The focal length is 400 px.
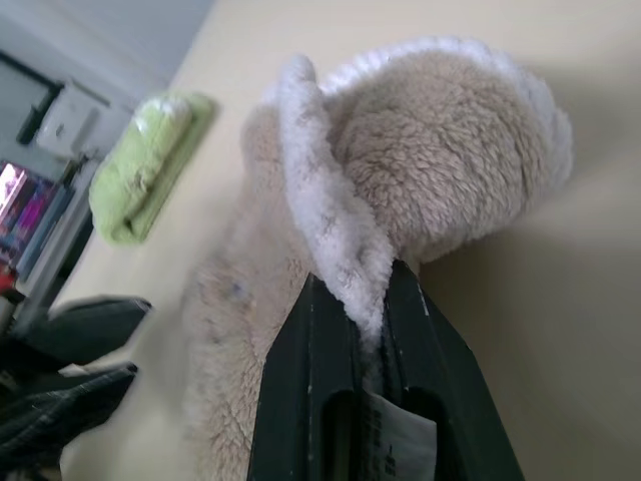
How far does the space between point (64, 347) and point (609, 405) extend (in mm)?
182

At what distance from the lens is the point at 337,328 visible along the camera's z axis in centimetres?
6.6

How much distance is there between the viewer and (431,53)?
3.78 inches

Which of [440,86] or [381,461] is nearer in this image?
[381,461]

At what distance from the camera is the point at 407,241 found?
0.084 meters

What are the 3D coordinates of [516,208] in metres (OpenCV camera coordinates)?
(0.047, -0.007, 0.092)

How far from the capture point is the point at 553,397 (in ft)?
0.281

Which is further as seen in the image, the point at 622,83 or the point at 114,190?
the point at 114,190

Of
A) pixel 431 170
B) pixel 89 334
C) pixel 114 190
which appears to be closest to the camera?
pixel 431 170

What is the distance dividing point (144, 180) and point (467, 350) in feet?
1.153

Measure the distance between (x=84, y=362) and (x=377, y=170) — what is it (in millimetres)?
150

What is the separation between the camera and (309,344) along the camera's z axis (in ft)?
0.213

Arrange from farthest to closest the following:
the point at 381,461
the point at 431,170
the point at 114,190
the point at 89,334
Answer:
the point at 114,190, the point at 89,334, the point at 431,170, the point at 381,461

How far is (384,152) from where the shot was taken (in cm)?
8.7

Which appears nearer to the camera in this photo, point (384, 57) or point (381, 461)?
point (381, 461)

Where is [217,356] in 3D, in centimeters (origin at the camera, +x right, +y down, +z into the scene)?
(-3.1, 3.7, 12.5)

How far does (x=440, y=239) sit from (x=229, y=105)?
29.3 cm

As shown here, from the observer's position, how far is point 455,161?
8.3 centimetres

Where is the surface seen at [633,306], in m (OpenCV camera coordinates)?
(0.067, 0.014, 0.083)

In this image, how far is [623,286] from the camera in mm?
85

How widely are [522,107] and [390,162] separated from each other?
1.20 inches

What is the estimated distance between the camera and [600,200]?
91 mm
